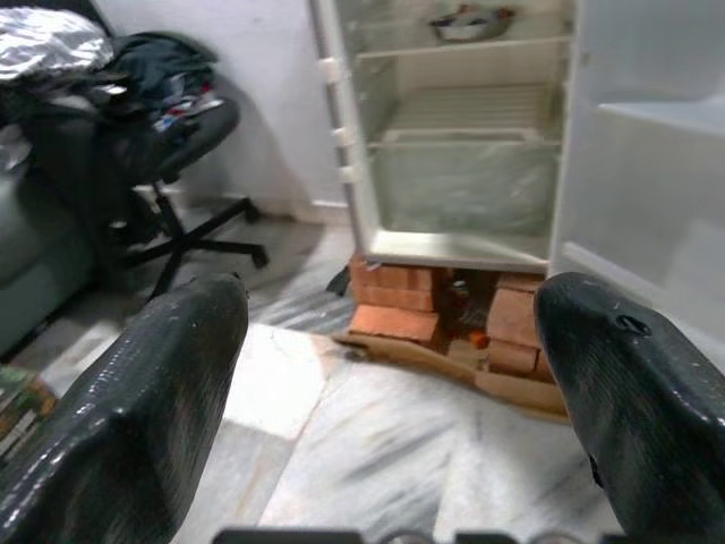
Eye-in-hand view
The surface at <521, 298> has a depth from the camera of 918 millimeters.
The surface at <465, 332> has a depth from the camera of 1115 millimeters.
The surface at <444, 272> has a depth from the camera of 1099 millimeters.
